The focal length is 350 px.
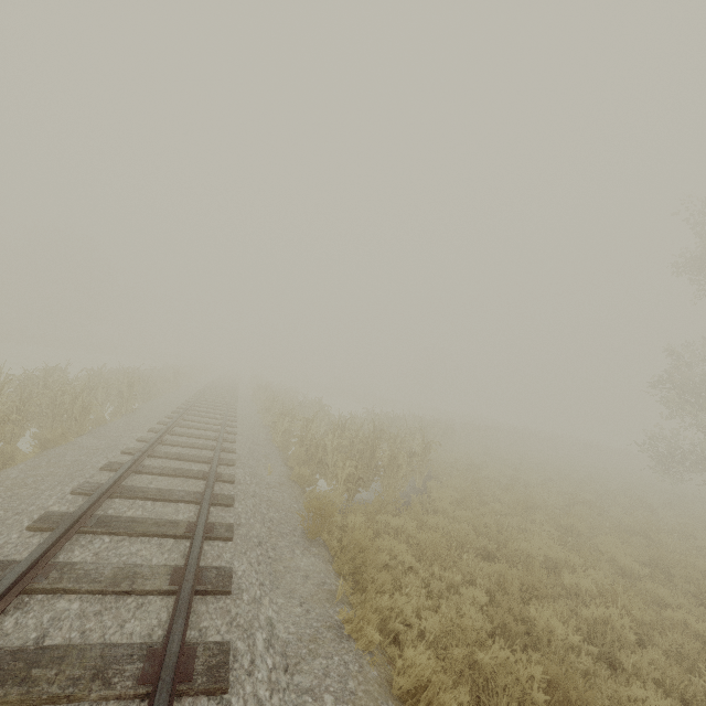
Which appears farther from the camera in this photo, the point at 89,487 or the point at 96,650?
the point at 89,487

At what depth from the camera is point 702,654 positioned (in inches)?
200

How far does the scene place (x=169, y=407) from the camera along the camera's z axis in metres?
14.9

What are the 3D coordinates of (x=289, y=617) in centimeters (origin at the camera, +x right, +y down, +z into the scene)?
(-73, 303, 404)

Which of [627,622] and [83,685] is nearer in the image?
[83,685]

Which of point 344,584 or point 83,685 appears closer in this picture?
point 83,685

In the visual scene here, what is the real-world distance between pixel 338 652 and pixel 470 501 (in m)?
8.25

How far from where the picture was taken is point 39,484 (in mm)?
5996

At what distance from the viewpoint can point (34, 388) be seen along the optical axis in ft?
34.6

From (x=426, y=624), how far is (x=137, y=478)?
5.62 metres

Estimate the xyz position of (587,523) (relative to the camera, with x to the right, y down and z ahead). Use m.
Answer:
(7.38, 5.37, 11.12)

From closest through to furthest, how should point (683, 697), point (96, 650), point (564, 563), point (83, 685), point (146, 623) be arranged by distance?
1. point (83, 685)
2. point (96, 650)
3. point (146, 623)
4. point (683, 697)
5. point (564, 563)

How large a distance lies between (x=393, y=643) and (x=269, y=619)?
186 centimetres

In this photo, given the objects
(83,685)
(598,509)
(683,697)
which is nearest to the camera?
(83,685)

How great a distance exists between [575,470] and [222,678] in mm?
25101

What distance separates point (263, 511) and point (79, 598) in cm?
348

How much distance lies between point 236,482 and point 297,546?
2.50m

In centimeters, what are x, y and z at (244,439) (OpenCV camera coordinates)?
(-365, 291, 1186)

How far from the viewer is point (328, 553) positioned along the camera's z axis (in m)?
6.02

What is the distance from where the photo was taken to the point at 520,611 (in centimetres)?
563

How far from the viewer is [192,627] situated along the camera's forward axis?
11.2 ft

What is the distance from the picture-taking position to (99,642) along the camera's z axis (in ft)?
9.98
